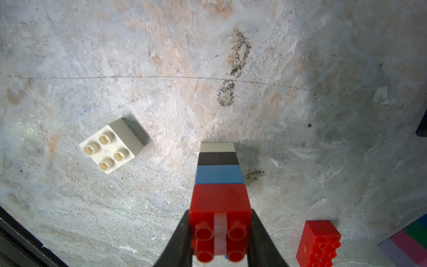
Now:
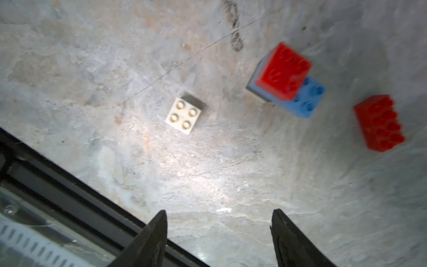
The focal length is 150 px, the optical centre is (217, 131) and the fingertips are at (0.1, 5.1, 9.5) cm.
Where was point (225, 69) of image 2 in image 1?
[196, 117]
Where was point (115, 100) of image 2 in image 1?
[14, 68]
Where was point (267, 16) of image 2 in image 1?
[279, 86]
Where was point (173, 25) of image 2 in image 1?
[149, 16]
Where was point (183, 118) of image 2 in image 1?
[107, 154]
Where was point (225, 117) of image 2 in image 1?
[171, 167]
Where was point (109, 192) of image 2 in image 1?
out of view
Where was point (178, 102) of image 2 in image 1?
[105, 134]
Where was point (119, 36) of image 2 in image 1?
out of view
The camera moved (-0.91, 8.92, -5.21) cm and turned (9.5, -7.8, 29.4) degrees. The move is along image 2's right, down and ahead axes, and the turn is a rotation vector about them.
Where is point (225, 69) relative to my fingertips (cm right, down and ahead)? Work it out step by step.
In image 1: (196, 117)
Lens distortion: small
With the camera's turn undone = (196, 117) rotated by (-9.5, 7.8, -29.4) degrees = (218, 148)
Parallax in y = 148 - 69 = 79 px
Pixels from centre = 148 - 131 = 17 px
Depth = (focal length · move down - pixels from centre · move ahead) / parallax = (150 · 8.92 - 17 · (-5.21)) / 79 = (1338 - (-88.57)) / 79 = 1426.57 / 79 = 18.1 cm
Right of the camera ≈ 1.0 cm
Down from the camera ≈ -7.0 cm
From the fingertips = (right, down, depth) - fingertips = (1.0, -7.0, 18.1) - (0.1, 5.1, 9.5) = (0.9, -12.1, 8.6) cm
If I closed now, would that point be between the fingertips? no
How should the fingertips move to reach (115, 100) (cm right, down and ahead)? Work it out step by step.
In image 1: (14, 68)
Lens distortion: small
With the camera's turn undone = (14, 68) rotated by (-9.5, 7.8, -29.4) degrees = (64, 187)
Parallax in y = 187 - 100 = 87 px
Pixels from centre = 187 - 131 = 56 px
Depth = (focal length · move down - pixels from centre · move ahead) / parallax = (150 · 8.92 - 56 · (-5.21)) / 87 = (1338 - (-291.76)) / 87 = 1629.76 / 87 = 18.7 cm
Right of the camera ≈ -12.8 cm
Down from the camera ≈ -3.6 cm
From the fingertips = (right, down, depth) - fingertips = (-12.8, -3.6, 18.7) - (0.1, 5.1, 9.5) = (-12.9, -8.7, 9.2) cm
If I closed now, would that point be between the fingertips? no
